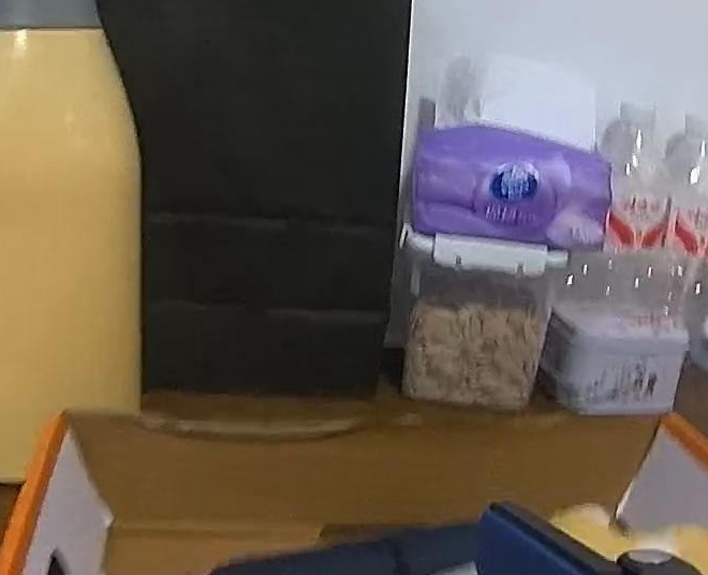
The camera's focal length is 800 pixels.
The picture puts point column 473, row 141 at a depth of 21.3 in.
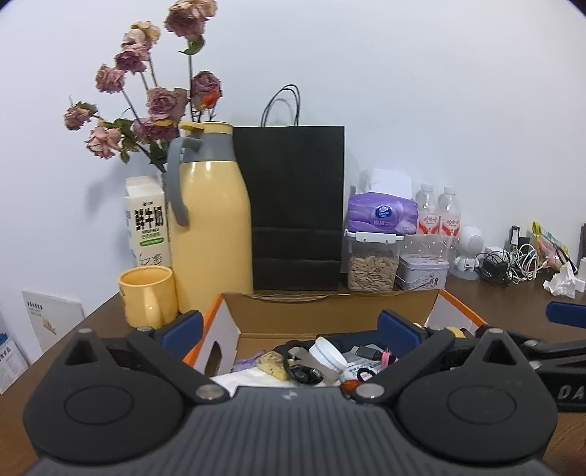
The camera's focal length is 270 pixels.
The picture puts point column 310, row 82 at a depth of 22.0 in.
